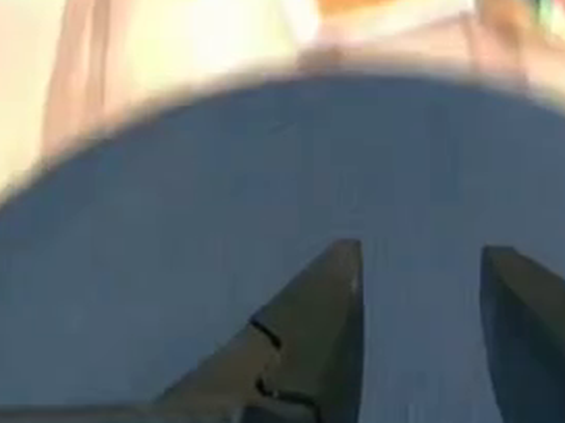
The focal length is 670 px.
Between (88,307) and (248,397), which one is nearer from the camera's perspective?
(248,397)

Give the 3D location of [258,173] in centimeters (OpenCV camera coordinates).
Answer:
(-0.8, -1.5, 26.4)

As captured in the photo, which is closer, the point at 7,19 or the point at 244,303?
the point at 244,303

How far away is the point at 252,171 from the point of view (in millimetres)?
264

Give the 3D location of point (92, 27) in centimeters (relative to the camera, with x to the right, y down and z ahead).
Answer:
(-8.1, -8.0, 29.6)

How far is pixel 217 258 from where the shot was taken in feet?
0.826

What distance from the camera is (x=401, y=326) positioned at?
0.787ft

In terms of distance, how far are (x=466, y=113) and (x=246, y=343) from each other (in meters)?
0.220

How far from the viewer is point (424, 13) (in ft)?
0.968

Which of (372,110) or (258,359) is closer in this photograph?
(258,359)

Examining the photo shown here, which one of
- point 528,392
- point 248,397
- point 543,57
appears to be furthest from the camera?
point 543,57

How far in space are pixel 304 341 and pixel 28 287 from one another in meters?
0.199

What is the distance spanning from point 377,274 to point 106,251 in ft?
0.321

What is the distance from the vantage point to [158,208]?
26.0 cm

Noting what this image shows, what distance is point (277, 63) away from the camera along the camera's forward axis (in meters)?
0.287

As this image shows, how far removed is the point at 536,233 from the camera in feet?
0.822

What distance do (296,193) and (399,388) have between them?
0.266 feet

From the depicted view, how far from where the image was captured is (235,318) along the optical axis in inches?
9.57

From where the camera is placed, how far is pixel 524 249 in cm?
24.8

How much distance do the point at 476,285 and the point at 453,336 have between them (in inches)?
0.84

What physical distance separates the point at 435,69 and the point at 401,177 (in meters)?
0.055

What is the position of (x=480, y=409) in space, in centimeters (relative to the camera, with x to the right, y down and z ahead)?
(6.8, 6.7, 22.8)

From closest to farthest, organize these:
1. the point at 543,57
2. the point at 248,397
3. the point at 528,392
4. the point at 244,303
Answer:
the point at 248,397 < the point at 528,392 < the point at 244,303 < the point at 543,57
